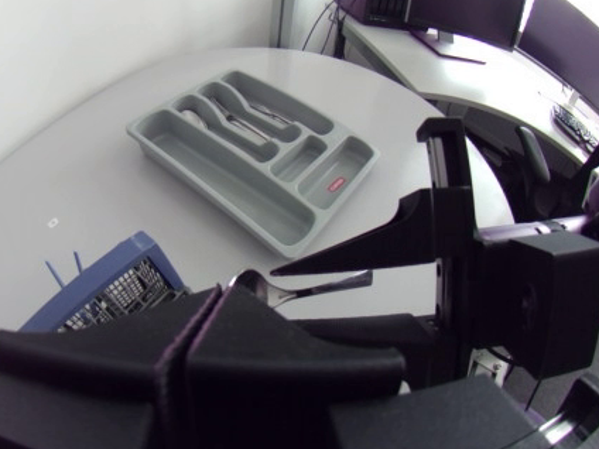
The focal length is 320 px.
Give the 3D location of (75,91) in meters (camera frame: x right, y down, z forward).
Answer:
(-0.504, -0.310, 0.558)

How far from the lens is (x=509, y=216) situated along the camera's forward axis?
0.58 meters

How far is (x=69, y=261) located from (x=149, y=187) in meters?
0.18

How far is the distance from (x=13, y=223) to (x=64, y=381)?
56.1cm

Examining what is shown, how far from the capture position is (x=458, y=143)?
0.14m

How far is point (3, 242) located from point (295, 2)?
34.98 inches

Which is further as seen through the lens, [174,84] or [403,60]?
[403,60]

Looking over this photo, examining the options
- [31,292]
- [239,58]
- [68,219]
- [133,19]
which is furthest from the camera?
[239,58]

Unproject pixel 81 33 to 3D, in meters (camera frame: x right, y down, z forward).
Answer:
(-0.456, -0.422, 0.483)

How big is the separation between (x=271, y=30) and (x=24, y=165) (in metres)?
0.75

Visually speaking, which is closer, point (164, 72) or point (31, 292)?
point (31, 292)

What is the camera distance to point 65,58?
48.5 centimetres

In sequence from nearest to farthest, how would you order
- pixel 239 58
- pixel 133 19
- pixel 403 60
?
1. pixel 133 19
2. pixel 239 58
3. pixel 403 60

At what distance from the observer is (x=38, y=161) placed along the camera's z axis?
18.16 inches

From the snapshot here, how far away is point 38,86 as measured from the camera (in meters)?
0.46

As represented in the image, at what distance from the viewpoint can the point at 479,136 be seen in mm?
1266

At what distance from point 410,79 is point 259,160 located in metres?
0.60

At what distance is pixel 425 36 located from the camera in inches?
44.23

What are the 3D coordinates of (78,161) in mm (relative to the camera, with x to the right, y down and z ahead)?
(-402, -115, 478)

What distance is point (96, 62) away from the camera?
1.865ft

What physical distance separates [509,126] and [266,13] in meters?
1.33

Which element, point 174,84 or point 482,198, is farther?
point 174,84

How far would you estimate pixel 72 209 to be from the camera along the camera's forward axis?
421mm
